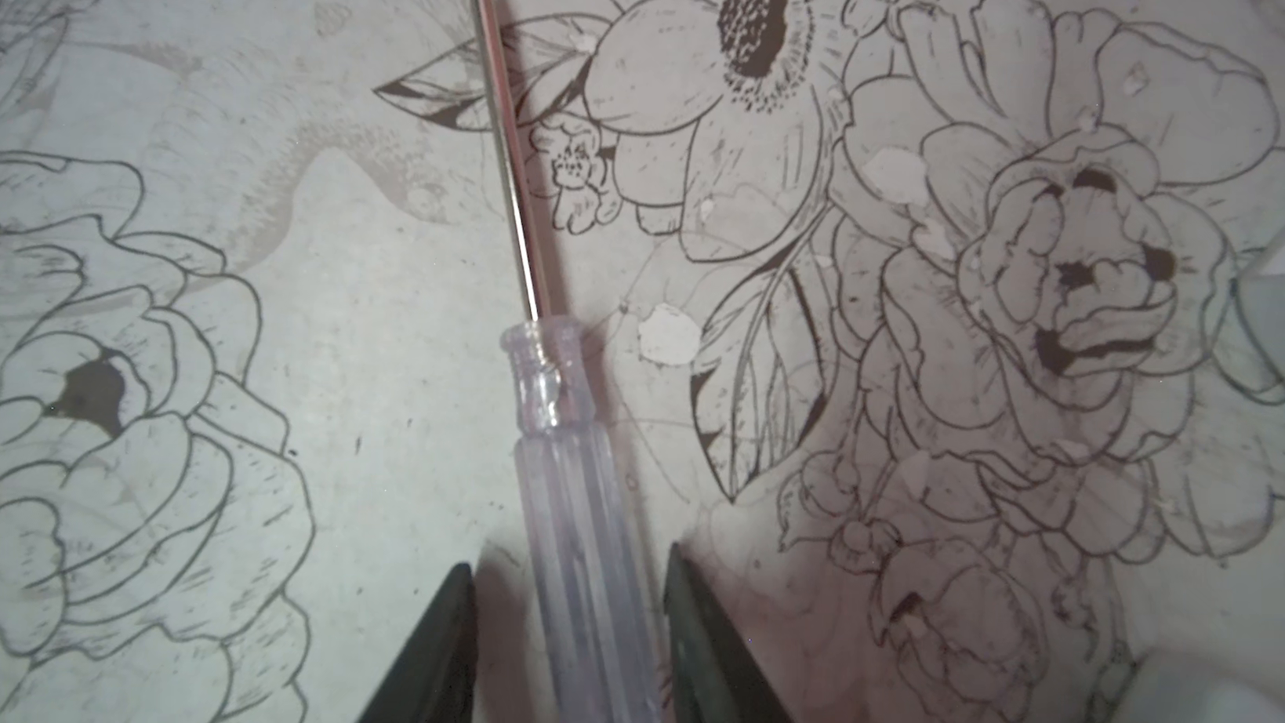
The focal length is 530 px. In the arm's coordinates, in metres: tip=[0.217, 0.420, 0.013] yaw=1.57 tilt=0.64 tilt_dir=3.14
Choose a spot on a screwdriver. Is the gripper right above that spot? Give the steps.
Screwdriver: pixel (597, 633)
Spot straight below the gripper: (565, 596)
Error right in the image ≈ 0.005 m
Error up in the image ≈ -0.003 m
Image right, in the arm's axes = (cos(yaw), sin(yaw)) = (cos(1.57), sin(1.57)) = (0.001, 1.000)
Image up, in the arm's axes = (-sin(yaw), cos(yaw)) = (-1.000, 0.001)
Move = error right * image right + error up * image up = 0.005 * (0.001, 1.000) + (-0.003) * (-1.000, 0.001) = (0.003, 0.005) m
New position = tip + move = (0.217, 0.420) + (0.003, 0.005) = (0.220, 0.425) m
Distance to move = sqrt(0.003^2 + 0.005^2) = 0.006 m
Lined up (within 0.02 m)? 0.006 < 0.02, so yes
